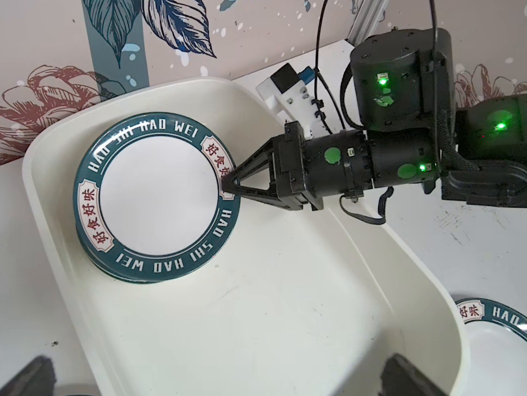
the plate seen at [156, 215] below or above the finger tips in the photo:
above
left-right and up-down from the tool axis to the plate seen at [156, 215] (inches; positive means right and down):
[-2.8, 5.4]
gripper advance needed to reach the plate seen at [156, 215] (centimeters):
28.5
